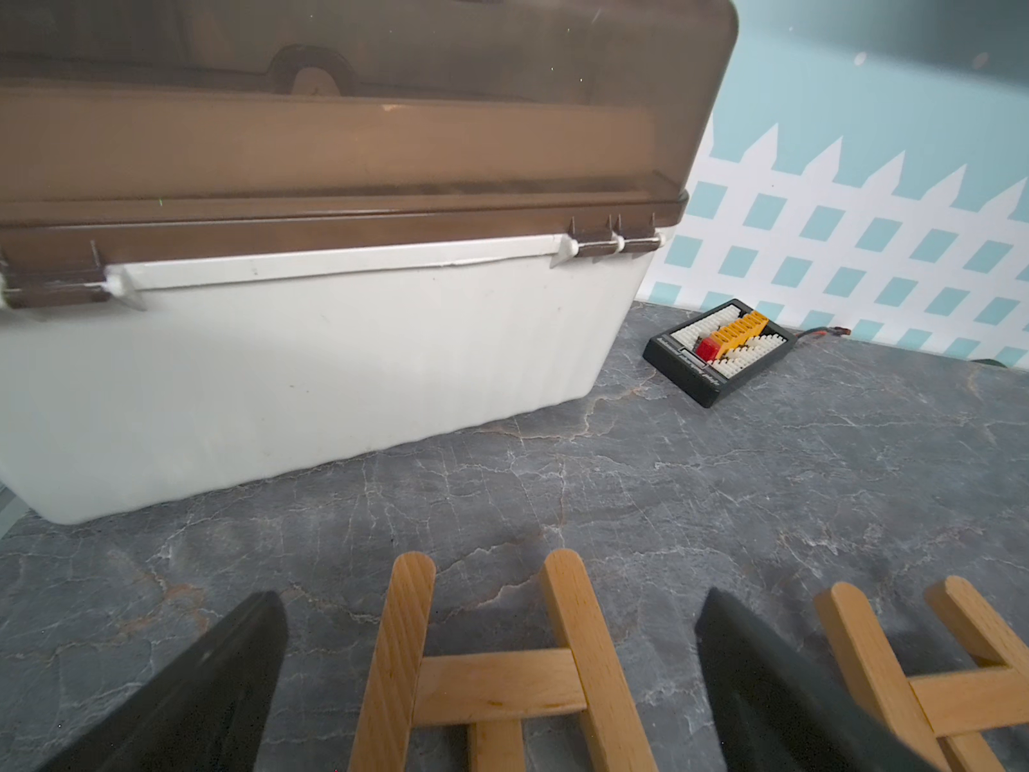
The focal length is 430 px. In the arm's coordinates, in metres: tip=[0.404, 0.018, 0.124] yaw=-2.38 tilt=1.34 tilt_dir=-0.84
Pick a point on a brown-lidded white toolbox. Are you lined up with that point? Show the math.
Brown-lidded white toolbox: at (278, 375)
Going straight down, the gripper lands at: (449, 725)
Gap right in the picture ≈ -0.084 m
Gap up in the picture ≈ 0.098 m
Picture right, in the arm's axes = (cos(yaw), sin(yaw)) = (cos(-2.38), sin(-2.38)) = (-0.724, -0.690)
Picture up, in the arm's axes = (-sin(yaw), cos(yaw)) = (0.690, -0.724)
Move = gap right * picture right + gap up * picture up = -0.084 * (-0.724, -0.690) + 0.098 * (0.690, -0.724) = (0.128, -0.013) m
New position = tip + move = (0.404, 0.018) + (0.128, -0.013) = (0.532, 0.005) m
Length of the move = sqrt(0.128^2 + (-0.013)^2) = 0.129 m
Lined up (within 0.02 m)? 0.129 >= 0.02, so no
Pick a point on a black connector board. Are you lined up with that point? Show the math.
Black connector board: at (721, 352)
Going straight down, the gripper lands at: (449, 725)
Gap right in the picture ≈ 0.204 m
Gap up in the picture ≈ 0.237 m
Picture right, in the arm's axes = (cos(yaw), sin(yaw)) = (cos(-2.38), sin(-2.38)) = (-0.724, -0.690)
Picture up, in the arm's axes = (-sin(yaw), cos(yaw)) = (0.690, -0.724)
Move = gap right * picture right + gap up * picture up = 0.204 * (-0.724, -0.690) + 0.237 * (0.690, -0.724) = (0.016, -0.312) m
New position = tip + move = (0.404, 0.018) + (0.016, -0.312) = (0.420, -0.294) m
Length of the move = sqrt(0.016^2 + (-0.312)^2) = 0.312 m
Lined up (within 0.02 m)? 0.312 >= 0.02, so no
